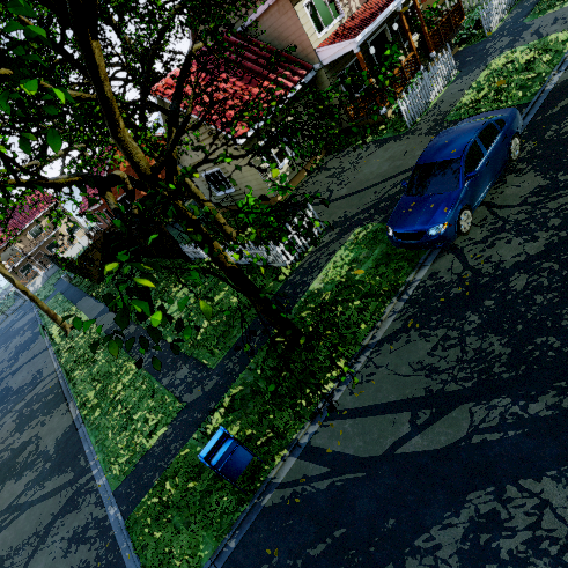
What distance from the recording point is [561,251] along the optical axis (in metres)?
7.18

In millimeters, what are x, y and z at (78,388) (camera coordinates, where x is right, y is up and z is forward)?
(-8846, -4491, 15077)

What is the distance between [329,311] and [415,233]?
2.74 meters

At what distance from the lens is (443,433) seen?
5.79 m

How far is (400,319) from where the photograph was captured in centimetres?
809

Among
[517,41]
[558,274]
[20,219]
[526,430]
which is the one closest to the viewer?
[526,430]

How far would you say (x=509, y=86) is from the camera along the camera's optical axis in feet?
42.1

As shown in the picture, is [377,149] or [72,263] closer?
[377,149]

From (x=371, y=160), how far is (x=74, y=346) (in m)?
17.7

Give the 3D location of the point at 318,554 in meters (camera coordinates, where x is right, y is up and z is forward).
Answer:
(0.52, -4.10, 5.37)

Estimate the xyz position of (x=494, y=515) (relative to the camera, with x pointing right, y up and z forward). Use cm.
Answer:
(266, -295, 468)

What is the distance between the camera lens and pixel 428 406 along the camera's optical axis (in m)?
6.25

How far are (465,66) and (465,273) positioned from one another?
42.1ft

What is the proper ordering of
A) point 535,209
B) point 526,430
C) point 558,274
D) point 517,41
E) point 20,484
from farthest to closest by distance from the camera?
point 517,41, point 20,484, point 535,209, point 558,274, point 526,430

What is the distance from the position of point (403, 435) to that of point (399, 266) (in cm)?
439

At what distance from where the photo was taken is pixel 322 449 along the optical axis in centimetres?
671

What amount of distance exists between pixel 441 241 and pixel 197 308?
889cm

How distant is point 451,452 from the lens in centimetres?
551

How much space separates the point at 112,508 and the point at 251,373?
187 inches

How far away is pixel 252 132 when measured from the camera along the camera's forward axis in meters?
15.4

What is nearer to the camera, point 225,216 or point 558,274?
point 558,274

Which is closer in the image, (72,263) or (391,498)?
(391,498)

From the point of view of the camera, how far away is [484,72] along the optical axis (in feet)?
48.7
